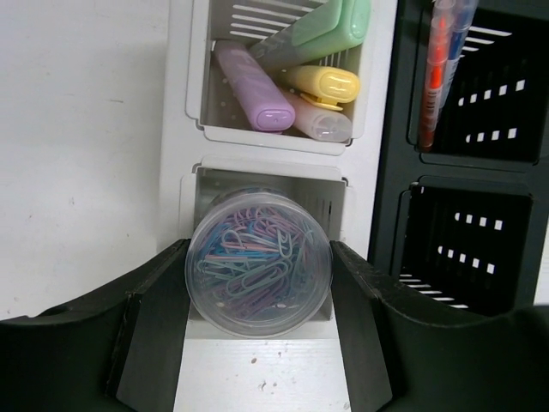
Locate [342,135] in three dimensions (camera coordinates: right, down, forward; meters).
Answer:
(0.032, -0.037, 0.163)

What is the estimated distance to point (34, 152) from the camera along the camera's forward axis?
25.8cm

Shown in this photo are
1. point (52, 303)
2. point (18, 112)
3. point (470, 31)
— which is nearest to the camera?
point (470, 31)

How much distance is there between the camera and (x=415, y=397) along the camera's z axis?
67mm

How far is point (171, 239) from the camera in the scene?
15.7 centimetres

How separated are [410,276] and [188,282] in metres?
0.193

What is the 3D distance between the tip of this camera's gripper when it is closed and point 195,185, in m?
0.043

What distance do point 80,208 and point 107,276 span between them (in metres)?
0.061

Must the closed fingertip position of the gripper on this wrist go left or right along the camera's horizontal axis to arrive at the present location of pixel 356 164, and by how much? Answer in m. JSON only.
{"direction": "right", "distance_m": 0.045}

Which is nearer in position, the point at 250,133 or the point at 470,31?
the point at 250,133

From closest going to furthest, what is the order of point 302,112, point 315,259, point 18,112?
1. point 315,259
2. point 302,112
3. point 18,112

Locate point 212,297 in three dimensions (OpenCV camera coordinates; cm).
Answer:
(-2.6, 3.5, 13.6)

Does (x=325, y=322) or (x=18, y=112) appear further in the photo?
(x=18, y=112)

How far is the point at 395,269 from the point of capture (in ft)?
0.587

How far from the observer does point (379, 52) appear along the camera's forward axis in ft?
0.532

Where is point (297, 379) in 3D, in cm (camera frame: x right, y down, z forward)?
(1.9, 16.1, 31.9)

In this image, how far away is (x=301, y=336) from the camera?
0.172 metres

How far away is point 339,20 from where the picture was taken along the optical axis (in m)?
0.152

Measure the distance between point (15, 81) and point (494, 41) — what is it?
33.2 centimetres

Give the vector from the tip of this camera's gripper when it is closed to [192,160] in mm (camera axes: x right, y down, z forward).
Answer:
(-33, -39, 4)

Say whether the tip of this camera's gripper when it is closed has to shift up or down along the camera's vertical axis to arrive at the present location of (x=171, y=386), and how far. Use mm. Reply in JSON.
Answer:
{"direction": "down", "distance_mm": 43}

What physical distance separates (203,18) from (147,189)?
0.163 meters

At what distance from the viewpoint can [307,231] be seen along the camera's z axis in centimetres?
13.9

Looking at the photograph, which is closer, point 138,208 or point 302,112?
point 302,112

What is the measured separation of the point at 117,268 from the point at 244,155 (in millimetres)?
185

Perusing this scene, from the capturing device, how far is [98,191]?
0.269 metres

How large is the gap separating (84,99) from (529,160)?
12.06 inches
